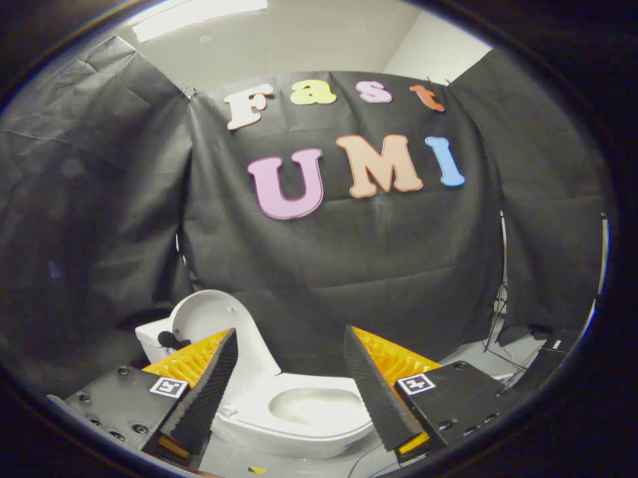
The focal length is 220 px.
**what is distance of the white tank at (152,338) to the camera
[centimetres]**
Approx. 33.0 cm

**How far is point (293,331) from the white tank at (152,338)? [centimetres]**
Approx. 57.1 cm

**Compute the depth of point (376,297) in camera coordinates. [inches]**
Approx. 31.4 in

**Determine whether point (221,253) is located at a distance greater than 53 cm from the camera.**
Yep

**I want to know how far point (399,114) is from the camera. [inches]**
Approx. 33.5 in

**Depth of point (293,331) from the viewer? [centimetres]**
Approx. 80.2 cm

